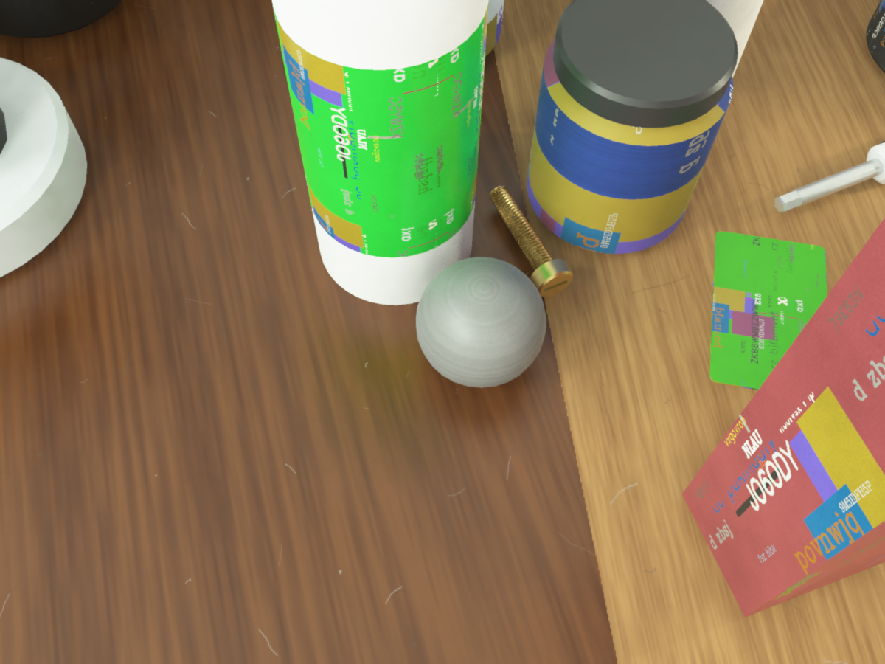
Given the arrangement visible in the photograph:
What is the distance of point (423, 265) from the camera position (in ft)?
1.312

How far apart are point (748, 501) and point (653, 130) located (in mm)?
151

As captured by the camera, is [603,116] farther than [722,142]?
No

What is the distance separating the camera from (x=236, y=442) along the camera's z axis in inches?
15.32

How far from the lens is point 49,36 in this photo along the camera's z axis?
511mm

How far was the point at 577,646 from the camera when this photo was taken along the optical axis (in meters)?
0.348

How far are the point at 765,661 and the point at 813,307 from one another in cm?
16.9

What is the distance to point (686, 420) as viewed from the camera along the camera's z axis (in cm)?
39.6

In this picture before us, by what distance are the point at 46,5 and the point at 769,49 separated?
407 mm

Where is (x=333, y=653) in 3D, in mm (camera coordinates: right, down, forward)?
(-42, 125, 346)

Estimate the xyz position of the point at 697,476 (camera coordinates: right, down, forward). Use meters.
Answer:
(0.102, 0.058, 0.357)

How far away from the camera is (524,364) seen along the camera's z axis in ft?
1.230

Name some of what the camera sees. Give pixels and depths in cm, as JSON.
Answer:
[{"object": "bolt", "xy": [542, 264], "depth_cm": 42.0}, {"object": "card", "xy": [760, 303], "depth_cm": 42.5}]

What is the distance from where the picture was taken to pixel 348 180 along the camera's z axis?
1.143ft

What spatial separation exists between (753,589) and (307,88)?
0.817ft

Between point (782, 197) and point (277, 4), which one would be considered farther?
point (782, 197)

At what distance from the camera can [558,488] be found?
0.380 m

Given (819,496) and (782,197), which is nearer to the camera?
(819,496)
